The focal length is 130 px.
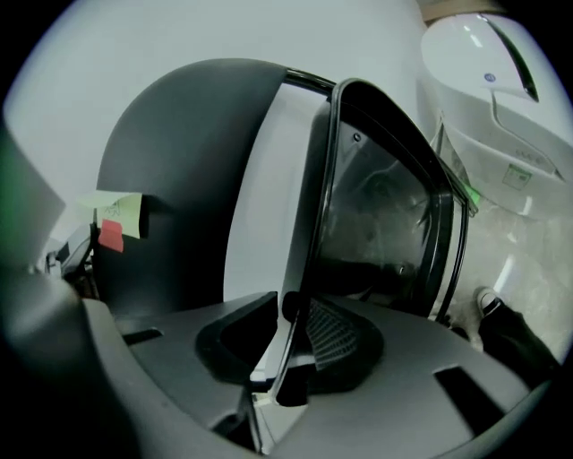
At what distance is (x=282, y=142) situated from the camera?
192mm

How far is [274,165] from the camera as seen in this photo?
19.5 cm

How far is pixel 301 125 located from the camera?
19.3 cm
